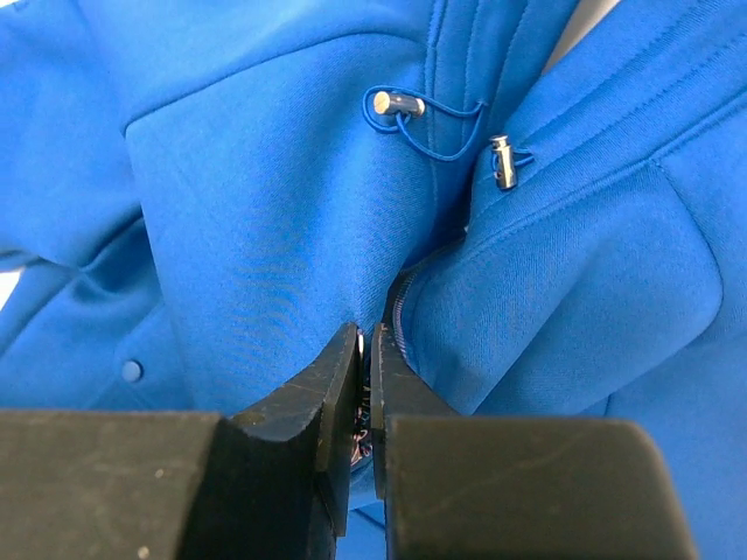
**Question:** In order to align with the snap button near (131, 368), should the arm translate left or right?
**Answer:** left

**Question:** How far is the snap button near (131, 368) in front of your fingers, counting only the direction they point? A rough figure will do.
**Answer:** roughly 0.07 m

